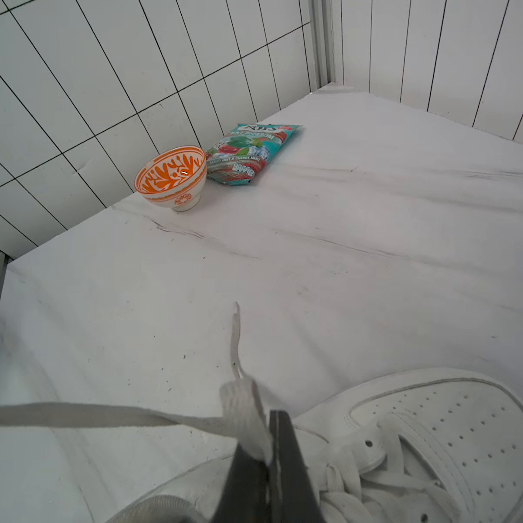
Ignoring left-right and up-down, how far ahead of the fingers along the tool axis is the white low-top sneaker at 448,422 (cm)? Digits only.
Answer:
4.9
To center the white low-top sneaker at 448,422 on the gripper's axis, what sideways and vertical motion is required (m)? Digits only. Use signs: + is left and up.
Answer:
(-0.103, -0.063)
